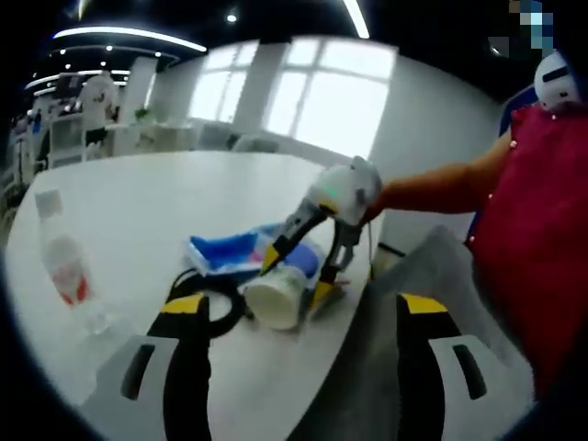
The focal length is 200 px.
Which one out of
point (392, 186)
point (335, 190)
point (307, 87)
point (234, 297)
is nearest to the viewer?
point (335, 190)

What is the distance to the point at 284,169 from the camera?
4.040 feet

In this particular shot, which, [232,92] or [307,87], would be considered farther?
[232,92]

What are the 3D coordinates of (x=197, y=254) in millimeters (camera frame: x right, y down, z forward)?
(-149, 55, 246)

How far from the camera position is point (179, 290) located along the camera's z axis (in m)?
0.217

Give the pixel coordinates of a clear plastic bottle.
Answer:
[66, 266]

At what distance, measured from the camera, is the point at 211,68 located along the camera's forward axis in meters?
2.937

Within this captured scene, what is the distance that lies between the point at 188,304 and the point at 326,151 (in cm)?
261.5

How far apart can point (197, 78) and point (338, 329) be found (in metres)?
4.984

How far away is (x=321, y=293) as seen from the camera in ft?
0.798

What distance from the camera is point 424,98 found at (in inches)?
69.49

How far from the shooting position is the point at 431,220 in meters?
2.075

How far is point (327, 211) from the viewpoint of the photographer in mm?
227

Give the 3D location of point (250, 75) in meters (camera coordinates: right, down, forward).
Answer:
(-0.883, -2.416, 2.656)

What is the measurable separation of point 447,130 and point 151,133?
15.170ft

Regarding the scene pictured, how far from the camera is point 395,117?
2.002 meters

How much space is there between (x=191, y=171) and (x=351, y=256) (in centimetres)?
74.2

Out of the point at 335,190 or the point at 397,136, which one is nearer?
the point at 335,190
